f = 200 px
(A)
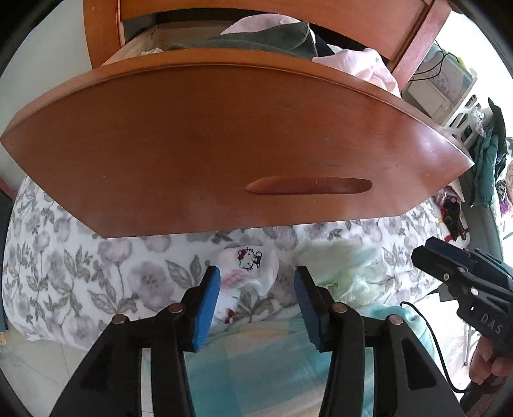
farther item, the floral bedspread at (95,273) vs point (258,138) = the floral bedspread at (95,273)
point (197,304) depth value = 81 millimetres
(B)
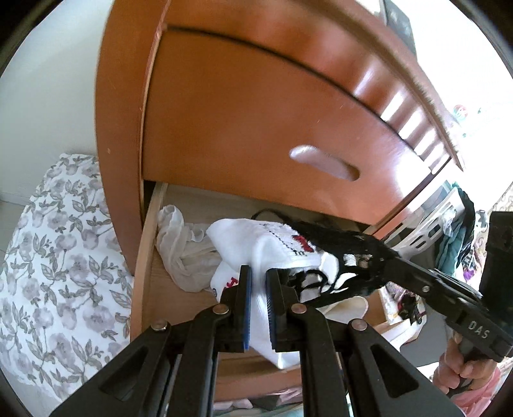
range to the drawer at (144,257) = 167 millimetres
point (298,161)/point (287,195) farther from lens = point (287,195)
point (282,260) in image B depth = 121 millimetres
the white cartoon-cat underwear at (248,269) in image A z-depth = 282 millimetres
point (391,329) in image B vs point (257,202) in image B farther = point (257,202) in image B
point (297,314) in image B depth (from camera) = 72 millimetres
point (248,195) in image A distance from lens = 125 millimetres
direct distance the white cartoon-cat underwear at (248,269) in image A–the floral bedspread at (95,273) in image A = 248 millimetres
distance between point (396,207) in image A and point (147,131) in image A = 250 millimetres
